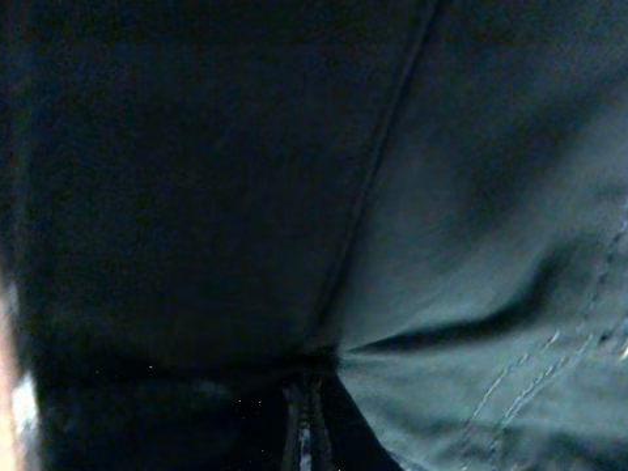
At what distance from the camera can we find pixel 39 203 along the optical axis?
0.219 feet

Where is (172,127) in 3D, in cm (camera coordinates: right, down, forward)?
(-2.1, -1.6, 6.2)

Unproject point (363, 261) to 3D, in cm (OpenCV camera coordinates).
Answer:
(0.9, 0.5, 8.0)

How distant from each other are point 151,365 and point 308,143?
0.06 m

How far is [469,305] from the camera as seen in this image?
0.290 feet

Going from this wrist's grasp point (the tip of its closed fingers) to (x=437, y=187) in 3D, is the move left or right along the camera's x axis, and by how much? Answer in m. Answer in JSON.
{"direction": "right", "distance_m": 0.024}

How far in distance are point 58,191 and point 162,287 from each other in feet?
0.08

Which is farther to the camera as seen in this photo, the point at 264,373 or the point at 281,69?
the point at 264,373

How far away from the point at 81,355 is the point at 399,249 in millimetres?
67

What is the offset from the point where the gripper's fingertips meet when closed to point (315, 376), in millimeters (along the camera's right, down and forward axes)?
(3, -5, -7)

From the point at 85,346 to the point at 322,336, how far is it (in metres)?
0.05

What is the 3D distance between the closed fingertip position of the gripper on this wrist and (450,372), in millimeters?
34

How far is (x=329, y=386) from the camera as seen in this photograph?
0.08 m

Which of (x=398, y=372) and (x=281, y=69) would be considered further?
(x=398, y=372)

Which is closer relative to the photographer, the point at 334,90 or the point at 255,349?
the point at 334,90

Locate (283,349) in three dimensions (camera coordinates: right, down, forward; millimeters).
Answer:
(-7, 25, 92)

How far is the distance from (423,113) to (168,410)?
8.3 cm

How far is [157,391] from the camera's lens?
9.5 cm

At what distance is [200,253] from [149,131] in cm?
2.3

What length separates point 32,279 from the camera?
0.07m

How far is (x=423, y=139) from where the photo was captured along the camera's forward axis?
69 mm

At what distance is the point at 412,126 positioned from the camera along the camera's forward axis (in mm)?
68

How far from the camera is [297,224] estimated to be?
7.5 centimetres

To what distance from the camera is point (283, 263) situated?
0.08 m
